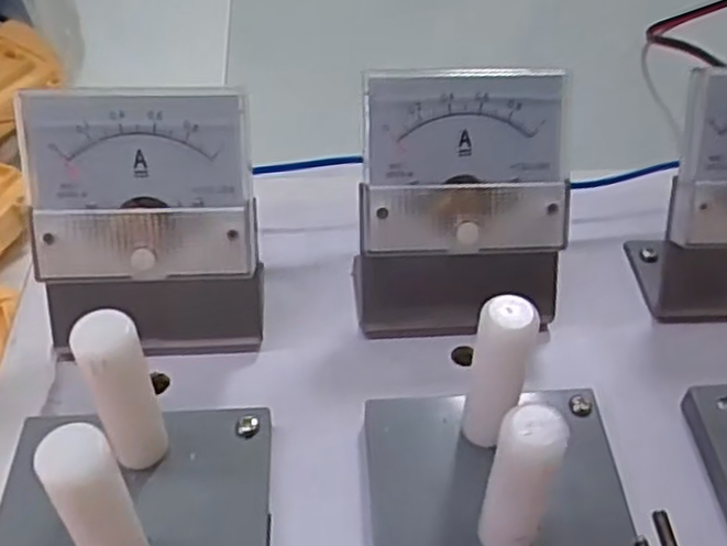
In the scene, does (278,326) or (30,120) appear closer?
(30,120)

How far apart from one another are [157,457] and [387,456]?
0.210 ft

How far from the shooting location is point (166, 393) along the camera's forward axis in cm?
25.0

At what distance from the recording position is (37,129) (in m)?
0.232

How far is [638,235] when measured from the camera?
0.299 metres

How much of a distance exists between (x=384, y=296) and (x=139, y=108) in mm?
94

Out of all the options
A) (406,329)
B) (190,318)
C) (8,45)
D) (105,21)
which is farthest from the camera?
(105,21)

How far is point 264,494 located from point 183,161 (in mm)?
100

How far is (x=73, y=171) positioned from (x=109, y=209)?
1.5 cm

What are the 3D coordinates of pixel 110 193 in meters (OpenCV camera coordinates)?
(-0.075, -0.024, 0.238)

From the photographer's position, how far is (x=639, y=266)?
0.945ft

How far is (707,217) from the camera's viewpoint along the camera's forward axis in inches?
9.83

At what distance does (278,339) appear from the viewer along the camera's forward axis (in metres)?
0.265

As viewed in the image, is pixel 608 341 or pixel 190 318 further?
pixel 190 318

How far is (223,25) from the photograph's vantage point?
558 mm

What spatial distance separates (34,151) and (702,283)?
0.215 metres

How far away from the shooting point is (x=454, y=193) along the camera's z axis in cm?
24.6

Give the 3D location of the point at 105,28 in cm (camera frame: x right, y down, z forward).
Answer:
(-18.3, -17.3, 56.9)

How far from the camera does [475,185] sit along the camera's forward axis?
24.7cm

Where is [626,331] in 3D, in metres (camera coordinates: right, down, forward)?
(0.091, 0.020, 0.271)

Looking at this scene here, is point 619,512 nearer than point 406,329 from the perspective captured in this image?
Yes

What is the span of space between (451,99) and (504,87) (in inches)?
0.65

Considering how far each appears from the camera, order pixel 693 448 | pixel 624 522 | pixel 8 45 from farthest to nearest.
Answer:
pixel 8 45 → pixel 693 448 → pixel 624 522
